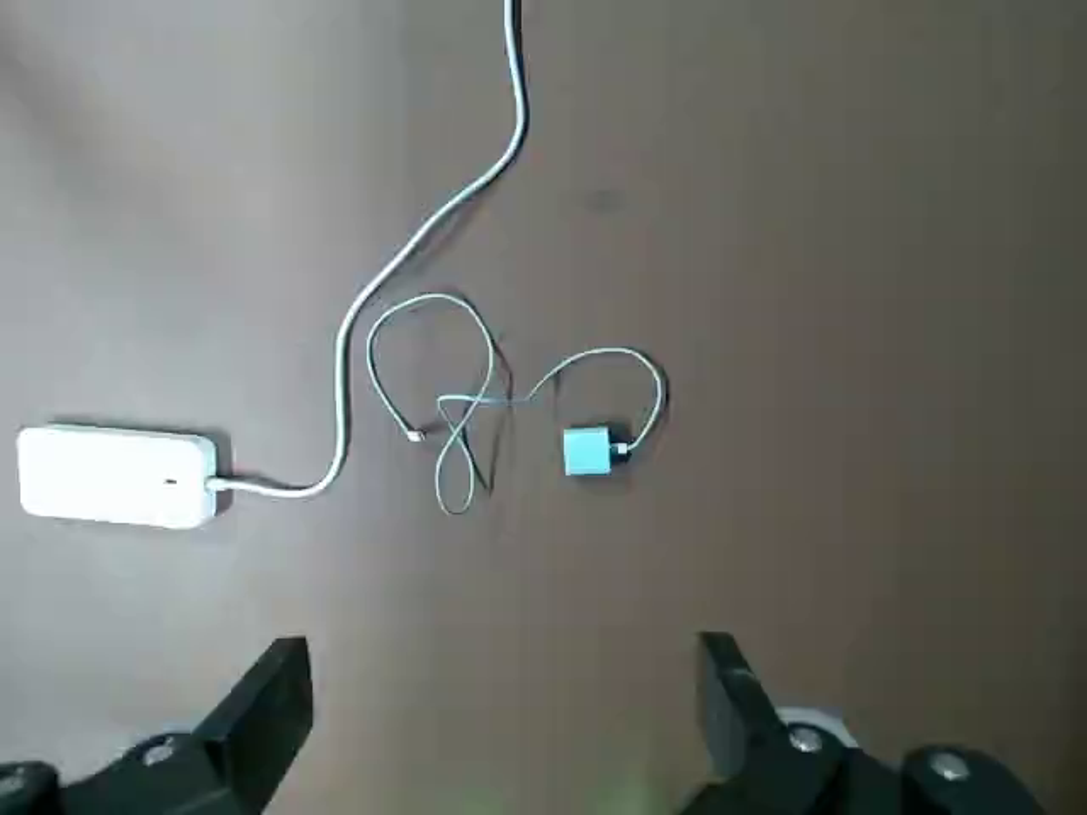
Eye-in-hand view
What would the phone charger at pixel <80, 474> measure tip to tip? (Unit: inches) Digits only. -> 7.3
